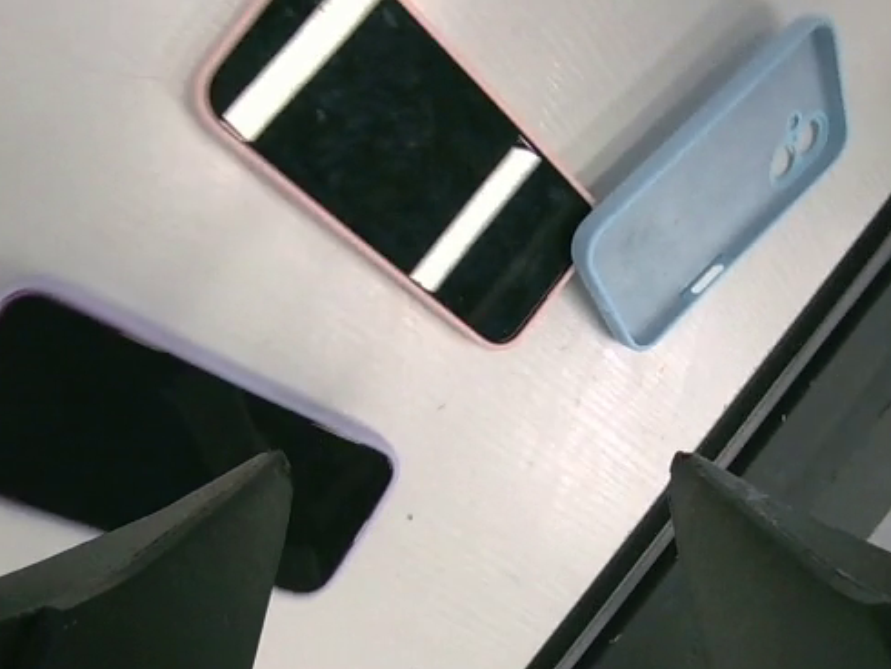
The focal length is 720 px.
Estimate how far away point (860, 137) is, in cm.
35.3
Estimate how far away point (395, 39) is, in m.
0.238
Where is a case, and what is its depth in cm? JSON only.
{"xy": [666, 237], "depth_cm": 31.3}
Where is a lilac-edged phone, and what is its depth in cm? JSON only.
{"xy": [84, 415], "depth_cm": 23.4}
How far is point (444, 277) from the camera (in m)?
0.272
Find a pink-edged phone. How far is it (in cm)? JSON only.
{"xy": [339, 93], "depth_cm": 23.6}
